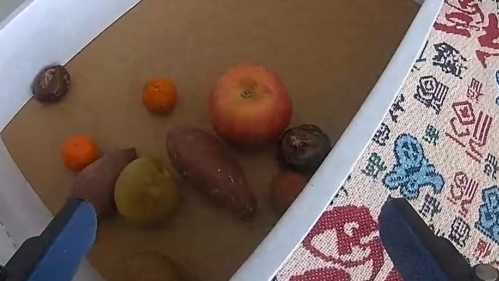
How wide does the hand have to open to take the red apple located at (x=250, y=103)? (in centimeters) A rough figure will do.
6
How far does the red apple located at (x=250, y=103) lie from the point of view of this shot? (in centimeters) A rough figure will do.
25
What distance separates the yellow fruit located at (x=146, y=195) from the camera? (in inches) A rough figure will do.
9
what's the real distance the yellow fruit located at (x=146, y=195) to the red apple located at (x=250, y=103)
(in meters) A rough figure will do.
0.10
